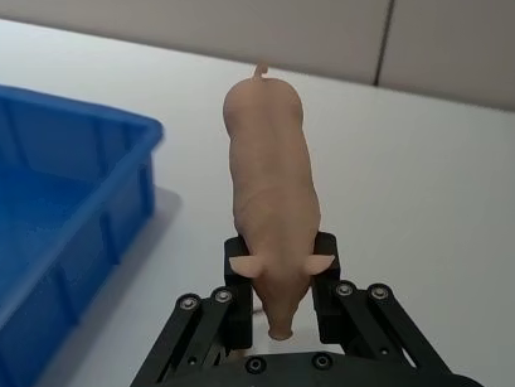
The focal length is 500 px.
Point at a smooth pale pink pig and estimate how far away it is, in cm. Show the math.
Position in the image: (271, 185)
Opposite edges: (233, 210), (317, 194)
Span in pixels = √((317 − 233)² + (210 − 194)²) = 86 px
True span ≈ 2.9 cm
Depth = focal length × true span / span in pixels = 500 × 2.9 / 86 = 16.9 cm
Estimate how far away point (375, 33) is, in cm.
51.4
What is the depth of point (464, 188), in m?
0.406
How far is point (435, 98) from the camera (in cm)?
53.1
